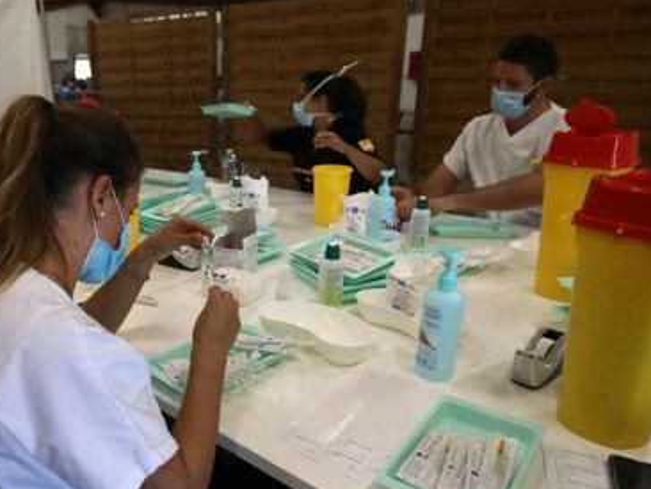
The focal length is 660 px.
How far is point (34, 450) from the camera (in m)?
0.58
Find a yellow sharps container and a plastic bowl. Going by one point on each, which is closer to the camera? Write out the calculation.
Yellow sharps container: at (646, 281), depth ≈ 65.1 cm
Plastic bowl: at (319, 329), depth ≈ 92.8 cm
Depths: 65.1 < 92.8
Closer to the camera: yellow sharps container
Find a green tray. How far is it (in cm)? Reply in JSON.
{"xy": [475, 429], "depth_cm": 75.7}
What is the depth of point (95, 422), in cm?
58.2
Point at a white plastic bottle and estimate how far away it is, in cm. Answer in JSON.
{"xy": [442, 324], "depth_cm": 81.9}
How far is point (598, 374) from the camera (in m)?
0.71
